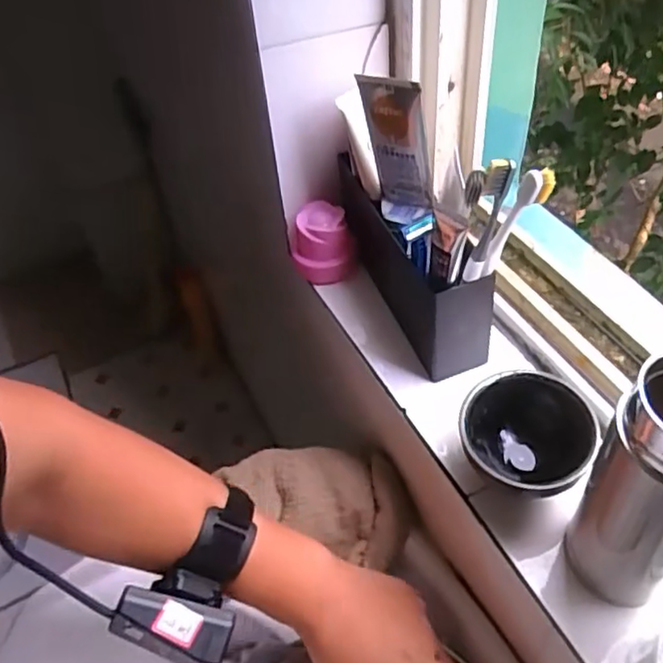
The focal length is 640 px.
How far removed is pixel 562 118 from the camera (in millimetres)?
2560

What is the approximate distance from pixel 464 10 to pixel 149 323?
3.841 feet

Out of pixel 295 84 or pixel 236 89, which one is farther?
pixel 236 89

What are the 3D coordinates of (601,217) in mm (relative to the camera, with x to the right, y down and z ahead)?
(1031, -439, 2312)

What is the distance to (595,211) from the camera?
2.30 meters

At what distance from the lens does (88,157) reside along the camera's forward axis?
1338 millimetres

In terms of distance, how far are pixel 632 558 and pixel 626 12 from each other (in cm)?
207.8

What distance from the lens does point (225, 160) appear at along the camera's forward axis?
1.26 m

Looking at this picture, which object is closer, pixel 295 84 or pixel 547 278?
pixel 295 84

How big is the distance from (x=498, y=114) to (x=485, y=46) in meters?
0.08

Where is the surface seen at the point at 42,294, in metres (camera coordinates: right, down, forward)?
(-0.644, -0.094, 1.550)

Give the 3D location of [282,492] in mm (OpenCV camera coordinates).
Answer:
(-37, 133, 566)

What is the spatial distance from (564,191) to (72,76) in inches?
69.45

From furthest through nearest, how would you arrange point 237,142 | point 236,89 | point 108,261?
point 108,261, point 237,142, point 236,89

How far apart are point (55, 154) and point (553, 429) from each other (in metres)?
1.22

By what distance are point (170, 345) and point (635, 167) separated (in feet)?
5.57

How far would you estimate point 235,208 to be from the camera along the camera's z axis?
1.34m

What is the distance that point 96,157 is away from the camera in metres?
1.34

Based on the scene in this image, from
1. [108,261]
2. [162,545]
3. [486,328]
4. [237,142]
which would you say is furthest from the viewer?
[108,261]

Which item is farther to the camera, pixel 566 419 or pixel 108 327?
pixel 108 327

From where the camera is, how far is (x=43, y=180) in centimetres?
138.9

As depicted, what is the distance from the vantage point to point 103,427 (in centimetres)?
41.8

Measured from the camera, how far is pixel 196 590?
1.414 ft
